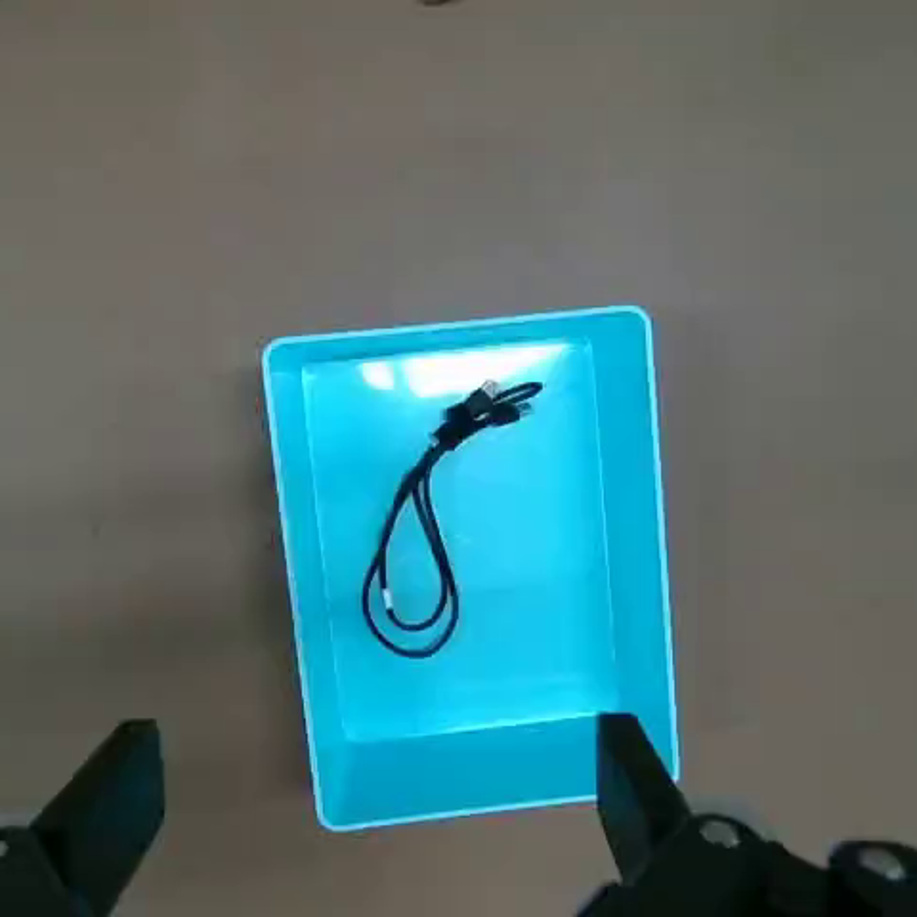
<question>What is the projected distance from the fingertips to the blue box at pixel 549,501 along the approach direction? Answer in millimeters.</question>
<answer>413</answer>
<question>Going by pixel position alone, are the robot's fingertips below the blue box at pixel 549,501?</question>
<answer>yes</answer>
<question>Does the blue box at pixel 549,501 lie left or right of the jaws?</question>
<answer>right</answer>
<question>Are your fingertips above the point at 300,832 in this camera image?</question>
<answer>yes</answer>
